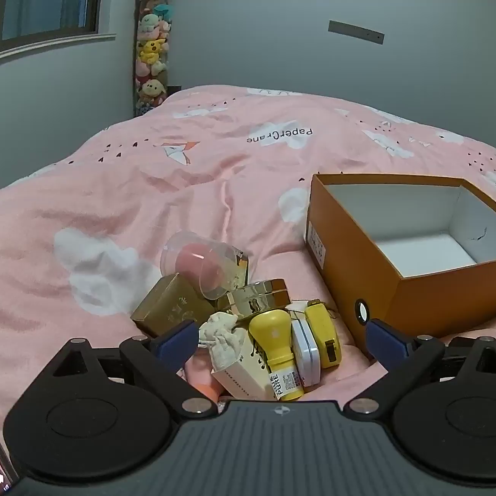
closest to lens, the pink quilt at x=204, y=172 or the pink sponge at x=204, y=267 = pink sponge
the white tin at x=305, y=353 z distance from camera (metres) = 0.222
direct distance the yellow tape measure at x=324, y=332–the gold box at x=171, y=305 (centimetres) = 13.7
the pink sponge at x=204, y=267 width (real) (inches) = 2.0
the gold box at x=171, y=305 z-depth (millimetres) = 241
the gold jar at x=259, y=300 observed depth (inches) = 10.4
